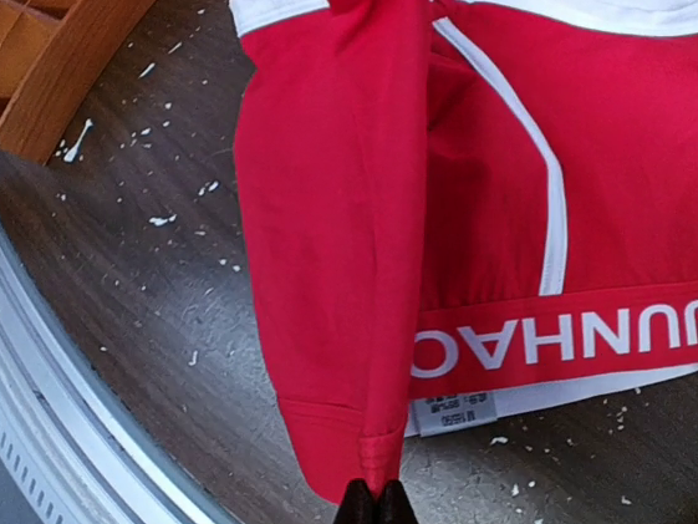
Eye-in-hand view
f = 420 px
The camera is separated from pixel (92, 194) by 0.225 m.
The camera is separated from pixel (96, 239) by 0.219 m.
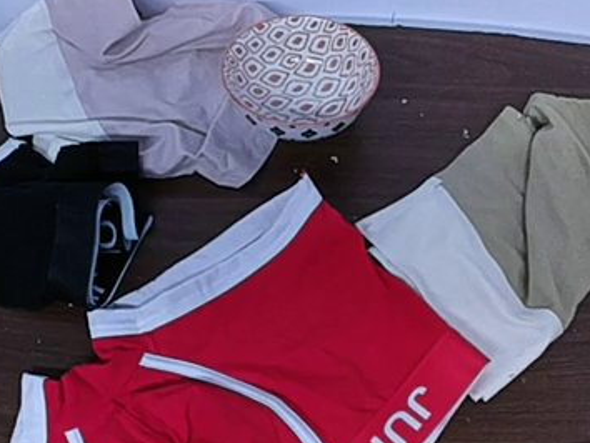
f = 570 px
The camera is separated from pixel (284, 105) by 0.453 m.
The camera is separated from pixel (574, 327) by 0.364 m.
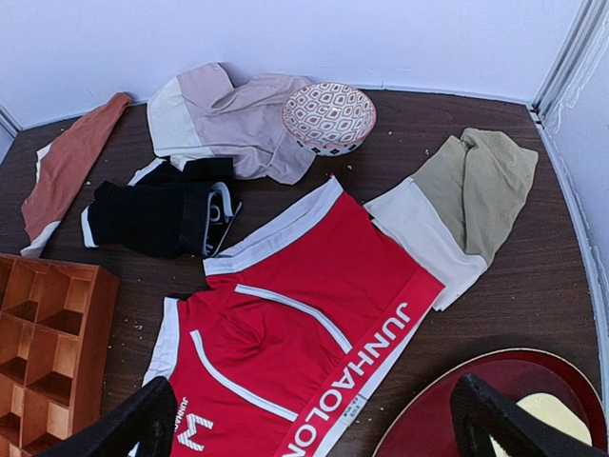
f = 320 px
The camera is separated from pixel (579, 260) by 0.330 m.
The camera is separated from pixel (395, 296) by 0.329 m.
